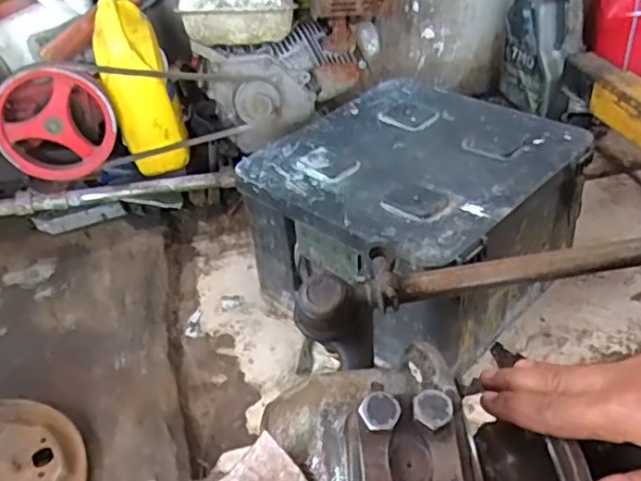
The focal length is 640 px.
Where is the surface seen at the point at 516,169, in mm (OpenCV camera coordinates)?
(255, -92, 825)

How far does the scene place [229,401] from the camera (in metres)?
0.841

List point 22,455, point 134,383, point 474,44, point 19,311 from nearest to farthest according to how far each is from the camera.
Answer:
1. point 22,455
2. point 134,383
3. point 19,311
4. point 474,44

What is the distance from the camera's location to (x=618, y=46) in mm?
1225

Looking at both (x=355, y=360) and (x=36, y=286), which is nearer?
(x=355, y=360)

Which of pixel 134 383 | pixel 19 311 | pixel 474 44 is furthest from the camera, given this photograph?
pixel 474 44

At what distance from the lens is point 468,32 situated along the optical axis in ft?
4.478

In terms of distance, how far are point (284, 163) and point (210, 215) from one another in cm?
32.9

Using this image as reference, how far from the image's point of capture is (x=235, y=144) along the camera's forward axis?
111.7 centimetres

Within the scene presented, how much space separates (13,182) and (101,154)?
17.2 cm

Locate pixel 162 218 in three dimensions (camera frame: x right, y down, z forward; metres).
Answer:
(-0.280, -0.039, 1.130)

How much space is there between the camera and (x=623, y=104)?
103.7cm

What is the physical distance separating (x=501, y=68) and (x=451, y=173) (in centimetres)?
73.1

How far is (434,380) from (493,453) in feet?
0.210

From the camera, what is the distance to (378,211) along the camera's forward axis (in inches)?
30.68

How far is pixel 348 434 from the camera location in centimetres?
31.3

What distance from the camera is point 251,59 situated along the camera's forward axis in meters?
1.063

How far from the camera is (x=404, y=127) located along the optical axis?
0.932 metres

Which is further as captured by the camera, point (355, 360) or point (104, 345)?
point (104, 345)

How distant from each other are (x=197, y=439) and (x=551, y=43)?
3.216 feet

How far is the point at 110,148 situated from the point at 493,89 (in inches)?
35.29

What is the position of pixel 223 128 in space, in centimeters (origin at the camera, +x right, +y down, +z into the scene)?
(-16.7, -19.3, 109.1)
